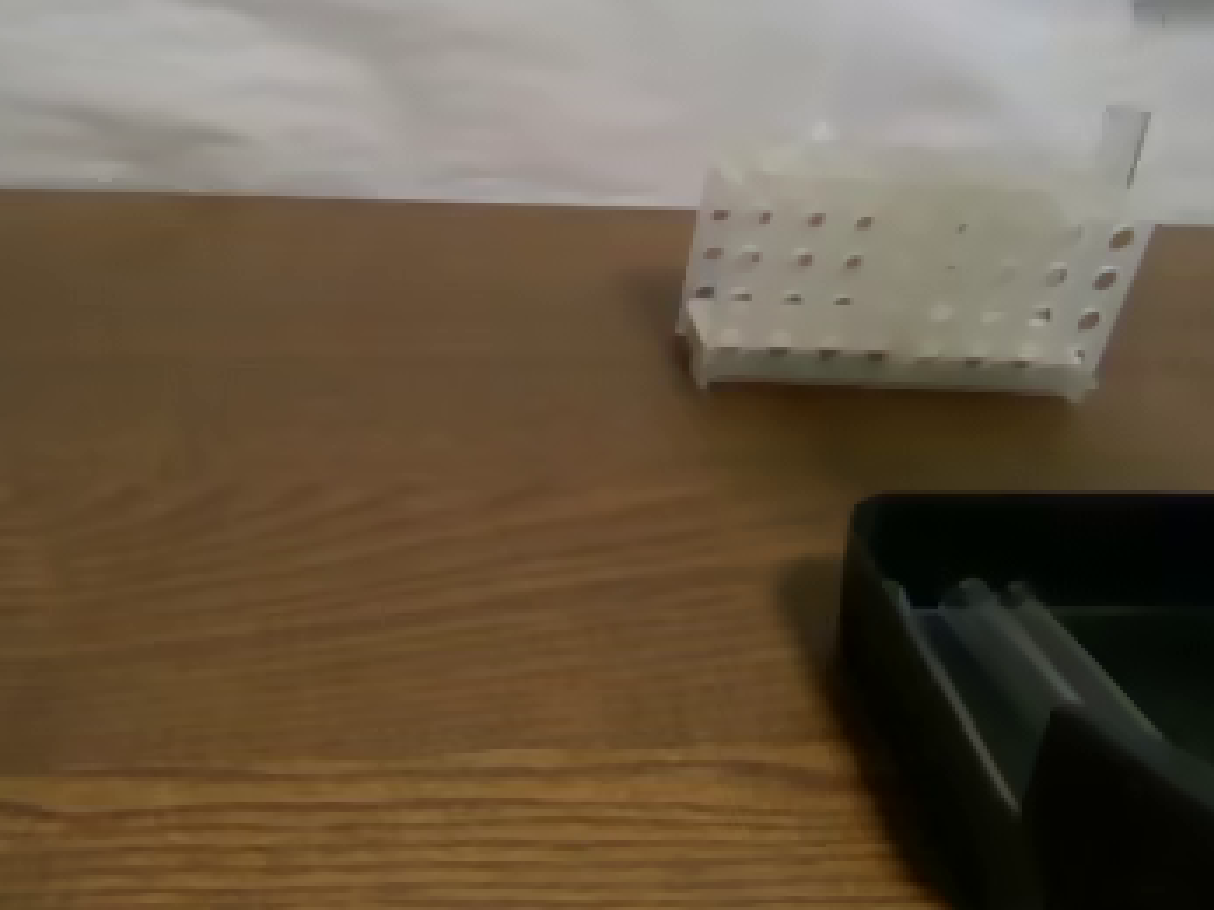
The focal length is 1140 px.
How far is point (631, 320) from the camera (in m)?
0.536
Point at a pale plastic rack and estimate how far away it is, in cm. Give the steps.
Location: (897, 267)
Edges: (687, 295), (1143, 251)
Size in pixels = √((1143 − 687)² + (295 − 251)²) = 458 px
Physical size ≈ 19.1 cm
Distance = focal length × physical size / size in pixels = 1140 × 19.1 / 458 = 47.5 cm
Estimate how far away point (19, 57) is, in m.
0.574
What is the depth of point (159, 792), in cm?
29.3
